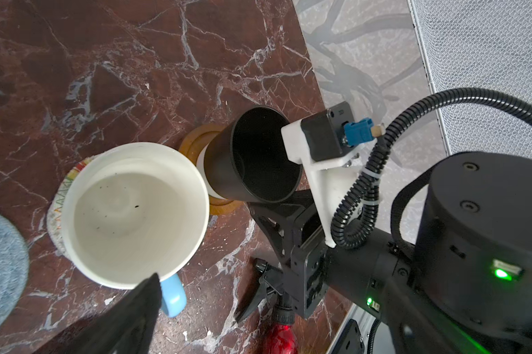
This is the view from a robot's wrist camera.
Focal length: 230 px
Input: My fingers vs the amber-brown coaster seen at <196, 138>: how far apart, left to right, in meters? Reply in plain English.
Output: The off-center distance of the amber-brown coaster seen at <196, 138> from the gripper centerline is 0.088 m left.
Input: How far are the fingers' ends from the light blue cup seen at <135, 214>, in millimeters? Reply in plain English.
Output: The separation between the fingertips and the light blue cup seen at <135, 214> measures 188 mm.
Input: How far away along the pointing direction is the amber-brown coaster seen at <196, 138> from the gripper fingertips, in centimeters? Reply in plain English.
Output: Counting only the direction the gripper points, the amber-brown coaster seen at <196, 138> is ahead of the jaw tips by 20.5 cm.
